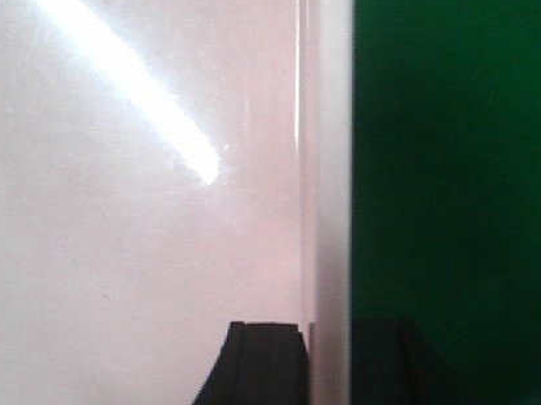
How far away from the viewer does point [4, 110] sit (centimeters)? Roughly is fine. 19 cm.
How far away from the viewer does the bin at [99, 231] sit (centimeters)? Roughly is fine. 19 cm.
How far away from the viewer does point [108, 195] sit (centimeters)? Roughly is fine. 19 cm.
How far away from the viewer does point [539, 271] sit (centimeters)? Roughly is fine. 28 cm.
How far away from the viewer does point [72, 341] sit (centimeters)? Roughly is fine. 19 cm.
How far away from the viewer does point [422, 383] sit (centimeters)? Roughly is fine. 9 cm.
